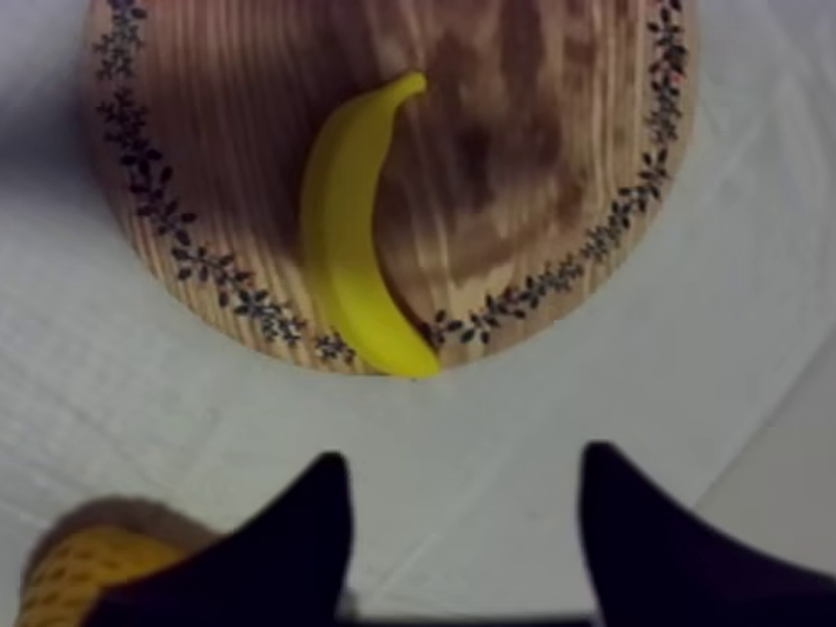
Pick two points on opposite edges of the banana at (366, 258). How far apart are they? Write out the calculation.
Real size ~ 12.4 cm
Edge pixels: (359, 96), (372, 368)
Size in the image = sqrt((372 - 359)**2 + (368 - 96)**2) = 272 px
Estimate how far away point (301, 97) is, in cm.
26.4
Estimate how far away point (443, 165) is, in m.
0.303
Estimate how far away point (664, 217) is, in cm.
36.3
